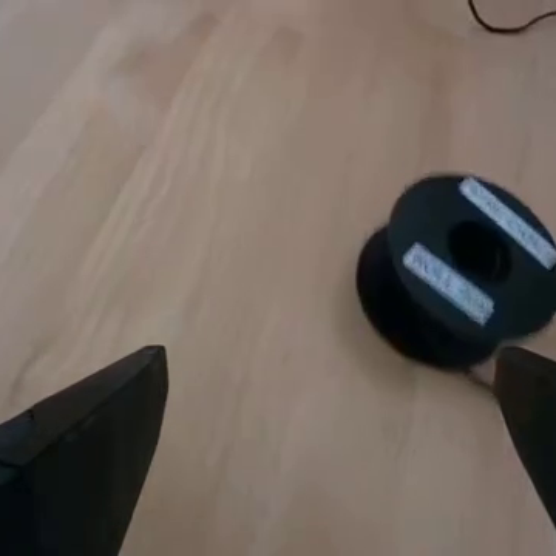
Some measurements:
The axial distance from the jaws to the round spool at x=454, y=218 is 8.2 cm.
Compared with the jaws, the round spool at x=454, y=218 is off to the right.
